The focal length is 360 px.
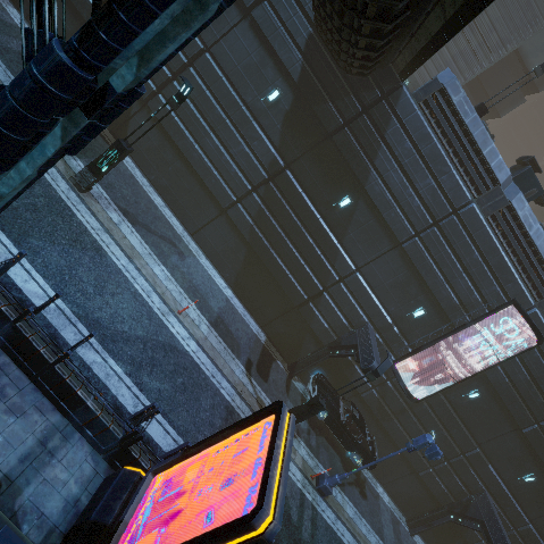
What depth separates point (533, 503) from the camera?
67.3 ft

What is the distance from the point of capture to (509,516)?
2077cm

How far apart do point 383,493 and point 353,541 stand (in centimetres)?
609

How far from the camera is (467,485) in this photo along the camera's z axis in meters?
20.5

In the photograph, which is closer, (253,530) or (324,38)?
(253,530)

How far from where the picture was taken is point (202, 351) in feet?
47.0

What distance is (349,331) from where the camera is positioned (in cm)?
1852

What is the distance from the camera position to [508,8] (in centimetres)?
2141

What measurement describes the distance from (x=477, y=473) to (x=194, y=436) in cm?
1719

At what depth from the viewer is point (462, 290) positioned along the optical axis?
664 inches

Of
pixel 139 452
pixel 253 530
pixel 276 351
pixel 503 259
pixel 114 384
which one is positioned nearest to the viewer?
pixel 253 530

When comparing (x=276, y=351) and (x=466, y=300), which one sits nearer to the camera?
(x=466, y=300)

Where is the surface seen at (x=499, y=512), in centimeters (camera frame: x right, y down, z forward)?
(1288, 1351, 2080)

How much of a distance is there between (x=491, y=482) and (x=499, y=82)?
87.1ft

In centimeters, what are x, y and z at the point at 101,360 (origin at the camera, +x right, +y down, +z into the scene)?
(-461, 237, 1034)

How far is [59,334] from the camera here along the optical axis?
31.8 feet

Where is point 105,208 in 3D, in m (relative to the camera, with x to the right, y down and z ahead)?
(-6.27, -2.46, 13.94)

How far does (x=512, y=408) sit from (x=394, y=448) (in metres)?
6.54

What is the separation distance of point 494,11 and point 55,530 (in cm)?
3170

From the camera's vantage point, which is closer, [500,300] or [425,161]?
[425,161]

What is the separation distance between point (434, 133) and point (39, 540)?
17.7 meters

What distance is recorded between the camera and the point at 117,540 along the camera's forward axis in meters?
6.98

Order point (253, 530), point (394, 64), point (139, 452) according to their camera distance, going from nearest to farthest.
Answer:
point (253, 530)
point (139, 452)
point (394, 64)
